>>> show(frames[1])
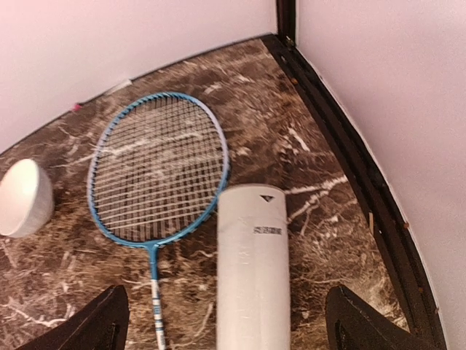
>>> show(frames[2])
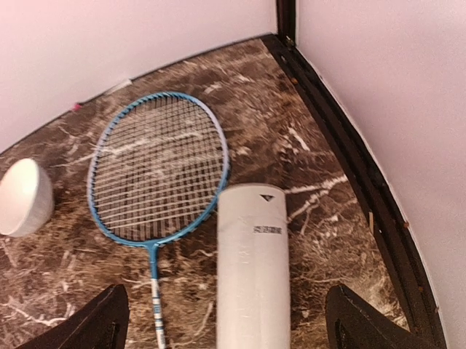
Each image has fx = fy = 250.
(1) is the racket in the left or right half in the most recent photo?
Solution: Left
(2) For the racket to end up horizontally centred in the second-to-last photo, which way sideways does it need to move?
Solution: Right
